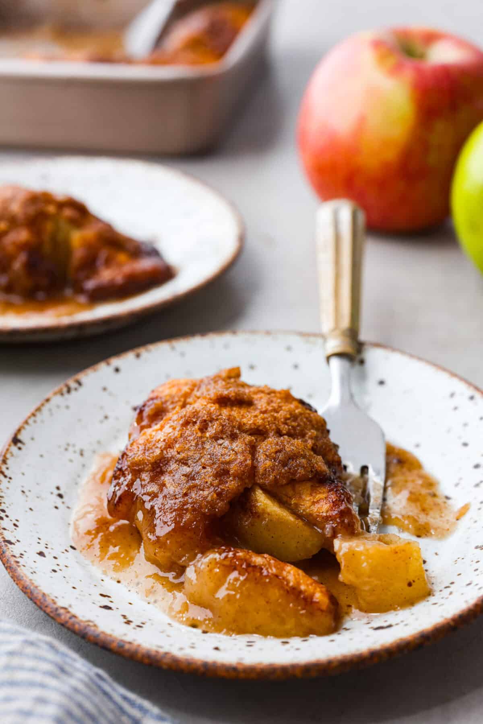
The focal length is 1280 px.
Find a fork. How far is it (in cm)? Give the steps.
Pixel: (345, 349)
Endpoints: (330, 202), (371, 532)
Apparent span = sqrt((371 - 330)^2 + (532 - 202)^2) = 333 px
Actual span: about 13.1 cm
Depth = focal length * actual span / apparent span = 1280 * 13.1 / 333 = 50.4 cm
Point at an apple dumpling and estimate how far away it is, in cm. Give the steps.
Pixel: (227, 470)
Endpoints: (116, 465), (340, 474)
Apparent span = sqrt((340 - 116)^2 + (474 - 465)^2) = 224 px
Actual span: about 7.2 cm
Depth = focal length * actual span / apparent span = 1280 * 7.2 / 224 = 41.1 cm
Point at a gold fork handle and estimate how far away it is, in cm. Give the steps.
Pixel: (340, 274)
Endpoints: (339, 201), (340, 354)
Apparent span = sqrt((340 - 339)^2 + (354 - 201)^2) = 153 px
Actual span: about 6.3 cm
Depth = focal length * actual span / apparent span = 1280 * 6.3 / 153 = 52.7 cm
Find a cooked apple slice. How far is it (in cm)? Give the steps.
Pixel: (259, 594)
Endpoints: (186, 572), (335, 617)
Apparent span = sqrt((335 - 186)^2 + (617 - 572)^2) = 156 px
Actual span: about 4.6 cm
Depth = focal length * actual span / apparent span = 1280 * 4.6 / 156 = 37.7 cm
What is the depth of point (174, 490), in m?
0.40
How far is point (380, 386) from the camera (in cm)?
49.5
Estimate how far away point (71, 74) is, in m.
0.72
